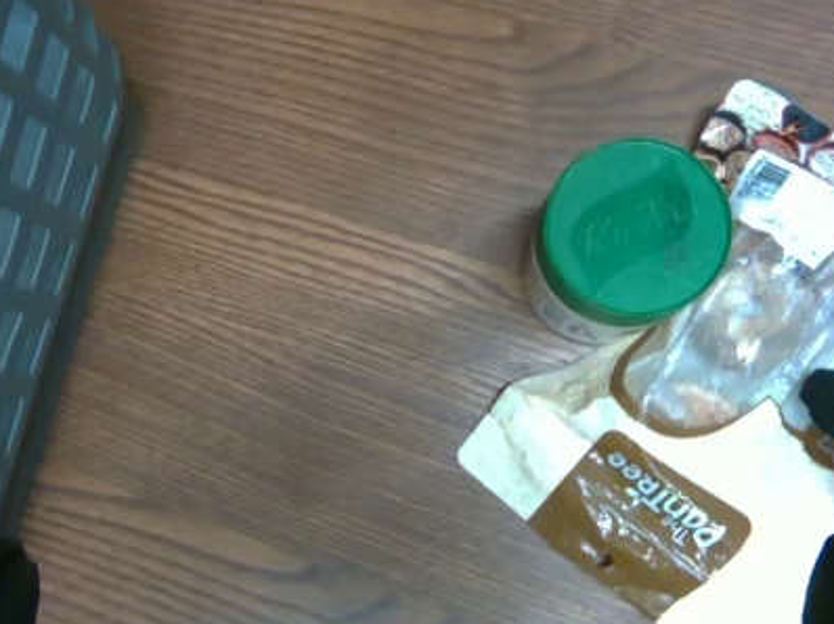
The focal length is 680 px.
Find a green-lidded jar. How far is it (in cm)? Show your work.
Pixel: (631, 243)
Endpoints: (546, 204), (709, 285)
Apparent size = √((709 - 546)² + (285 - 204)²) = 182 px
True size ≈ 6.0 cm
Depth = focal length × true size / apparent size = 680 × 6.0 / 182 = 22.4 cm
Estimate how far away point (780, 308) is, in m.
0.304
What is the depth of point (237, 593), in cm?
32.3
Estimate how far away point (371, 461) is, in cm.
32.3
